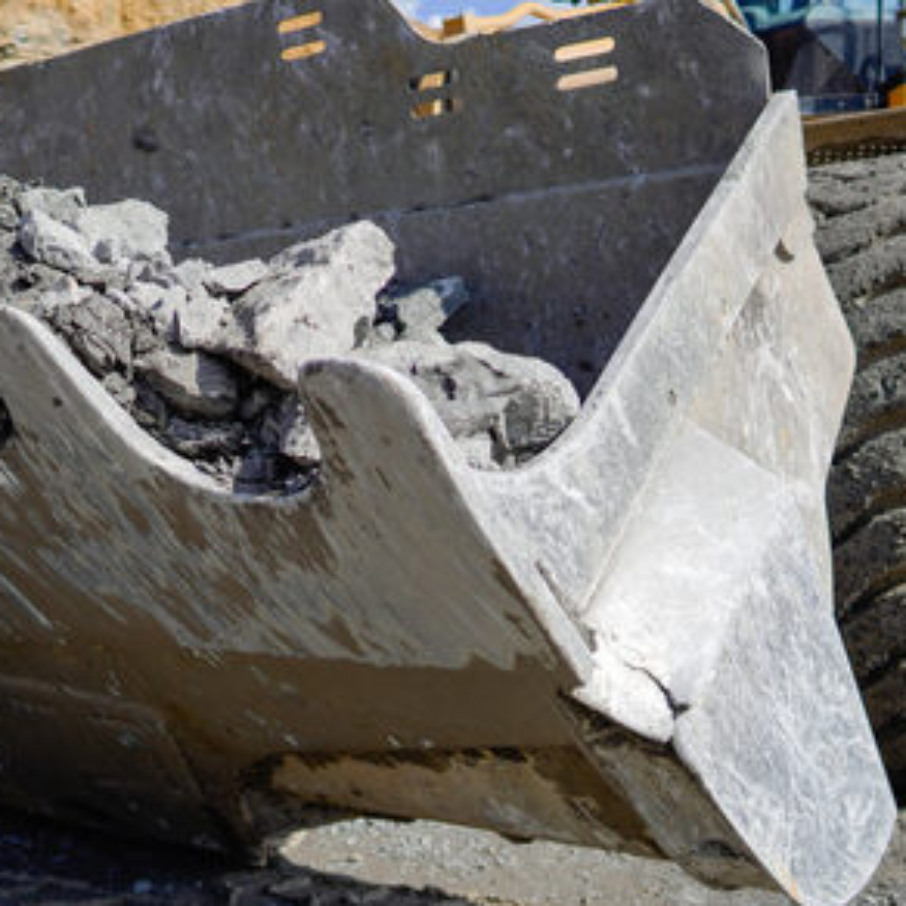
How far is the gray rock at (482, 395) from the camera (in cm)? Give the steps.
Edge pixels: (395, 341), (525, 460)
Actual size ≈ 24.2 cm
Size in the image = √((525 - 395)² + (460 - 341)²) = 176 px
Focal length ≈ 1450 px
Distance from the camera = focal length · actual size / size in the image = 1450 · 24.2 / 176 = 199.4 cm
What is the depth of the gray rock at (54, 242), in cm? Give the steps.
Edge pixels: (18, 229), (100, 266)
Actual size ≈ 12.2 cm
Size in the image = √((100 - 18)² + (266 - 229)²) = 90 px
Distance from the camera = focal length · actual size / size in the image = 1450 · 12.2 / 90 = 196.6 cm
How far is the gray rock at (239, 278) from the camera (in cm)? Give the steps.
Edge pixels: (203, 282), (267, 268)
Actual size ≈ 9.7 cm
Size in the image = √((267 - 203)² + (282 - 268)²) = 66 px
Distance from the camera = focal length · actual size / size in the image = 1450 · 9.7 / 66 = 213.1 cm
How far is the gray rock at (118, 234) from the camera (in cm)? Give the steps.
Edge pixels: (79, 229), (170, 229)
Actual size ≈ 15.2 cm
Size in the image = 170 - 79 = 91 px
Distance from the camera = focal length · actual size / size in the image = 1450 · 15.2 / 91 = 242.2 cm
